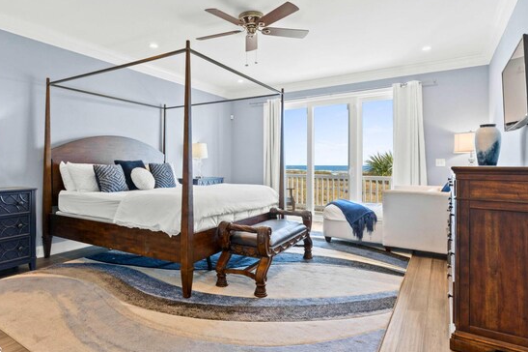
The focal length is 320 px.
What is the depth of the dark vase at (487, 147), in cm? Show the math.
Endpoints: (487, 123), (487, 165)
Physical size: about 29.4 cm
Size in pixels = 165 - 123 = 42 px
Depth = focal length * physical size / size in pixels = 320 * 29.4 / 42 = 224.0 cm
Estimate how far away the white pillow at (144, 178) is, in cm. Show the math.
Endpoints: (131, 178), (154, 178)
Physical size: about 30.5 cm
Size in pixels = 154 - 131 = 23 px
Depth = focal length * physical size / size in pixels = 320 * 30.5 / 23 = 424.3 cm
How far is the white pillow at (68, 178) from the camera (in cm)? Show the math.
Endpoints: (63, 161), (69, 191)
Physical size: about 37.6 cm
Size in pixels = sqrt((69 - 63)^2 + (191 - 161)^2) = 31 px
Depth = focal length * physical size / size in pixels = 320 * 37.6 / 31 = 388.1 cm
